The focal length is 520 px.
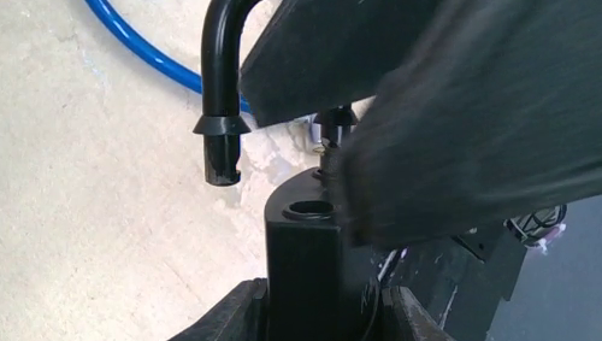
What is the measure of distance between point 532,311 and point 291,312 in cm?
44.9

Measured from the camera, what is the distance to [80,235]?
33.3 cm

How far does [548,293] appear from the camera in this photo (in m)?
0.50

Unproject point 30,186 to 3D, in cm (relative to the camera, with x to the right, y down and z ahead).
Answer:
(-16.2, 1.0, 33.0)

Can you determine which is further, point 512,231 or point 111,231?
point 512,231

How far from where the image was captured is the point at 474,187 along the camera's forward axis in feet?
0.19

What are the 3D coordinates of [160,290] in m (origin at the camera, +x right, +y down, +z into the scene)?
(-0.091, 0.079, 0.343)

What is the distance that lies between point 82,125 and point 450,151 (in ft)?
1.11

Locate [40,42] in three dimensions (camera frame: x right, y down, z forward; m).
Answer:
(-0.167, -0.082, 0.359)

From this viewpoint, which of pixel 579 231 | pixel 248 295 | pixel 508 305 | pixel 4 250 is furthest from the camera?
pixel 579 231

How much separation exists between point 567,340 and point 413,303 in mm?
474

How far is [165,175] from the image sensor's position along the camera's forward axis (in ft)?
1.21

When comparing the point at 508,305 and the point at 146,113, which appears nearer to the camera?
the point at 146,113

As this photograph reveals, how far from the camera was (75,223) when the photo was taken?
0.33 m

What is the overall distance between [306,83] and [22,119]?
0.29 meters

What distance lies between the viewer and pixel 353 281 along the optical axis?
0.11 meters

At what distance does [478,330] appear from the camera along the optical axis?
17.44 inches

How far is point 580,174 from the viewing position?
58 millimetres

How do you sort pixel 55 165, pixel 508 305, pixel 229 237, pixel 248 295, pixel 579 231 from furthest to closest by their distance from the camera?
pixel 579 231
pixel 508 305
pixel 229 237
pixel 55 165
pixel 248 295

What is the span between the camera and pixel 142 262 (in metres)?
0.34

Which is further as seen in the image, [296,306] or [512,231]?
[512,231]

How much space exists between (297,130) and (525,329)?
289mm
